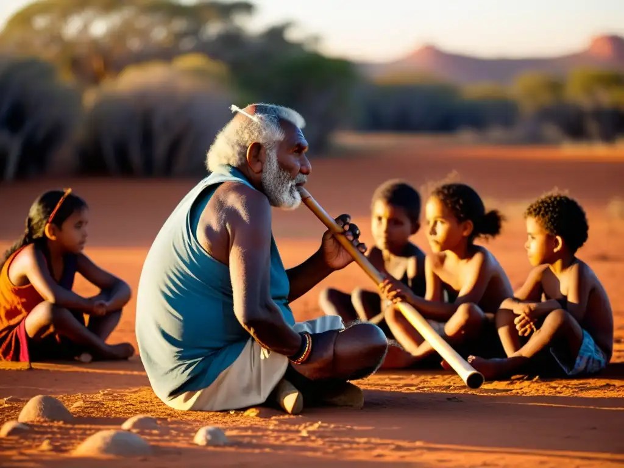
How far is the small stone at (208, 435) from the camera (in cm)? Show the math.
Endpoints: (193, 438), (227, 439)
Physical span ≈ 12.3 cm
Apparent span = √((227 - 193)² + (439 - 438)²) = 34 px
Focal length ≈ 1800 px
Distance = focal length · physical span / apparent span = 1800 · 12.3 / 34 = 651.2 cm
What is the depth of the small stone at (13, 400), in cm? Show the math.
Endpoints: (1, 401), (22, 399)
Physical span ≈ 10.4 cm
Apparent span = √((22 - 1)² + (401 - 399)²) = 21 px
Distance = focal length · physical span / apparent span = 1800 · 10.4 / 21 = 891.4 cm
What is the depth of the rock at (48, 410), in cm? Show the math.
Endpoints: (17, 417), (72, 415)
Physical span ≈ 22.5 cm
Apparent span = √((72 - 17)² + (417 - 415)²) = 55 px
Distance = focal length · physical span / apparent span = 1800 · 22.5 / 55 = 736.4 cm
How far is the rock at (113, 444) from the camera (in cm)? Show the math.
Endpoints: (74, 450), (152, 451)
Physical span ≈ 27.4 cm
Apparent span = √((152 - 74)² + (451 - 450)²) = 78 px
Distance = focal length · physical span / apparent span = 1800 · 27.4 / 78 = 632.3 cm
